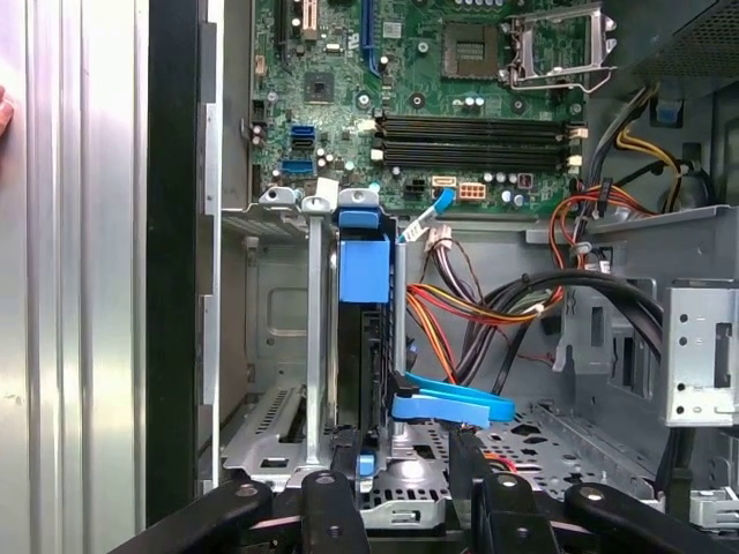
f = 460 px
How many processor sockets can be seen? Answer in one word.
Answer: One
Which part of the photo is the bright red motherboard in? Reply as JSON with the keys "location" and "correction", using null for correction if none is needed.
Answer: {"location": "top", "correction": "The motherboard is green, not bright red."}
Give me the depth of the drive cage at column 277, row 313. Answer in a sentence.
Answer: Relative to the camera, the drive cage at column 277, row 313 sits at a depth of 14.0 inches.
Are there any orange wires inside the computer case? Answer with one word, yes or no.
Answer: Yes
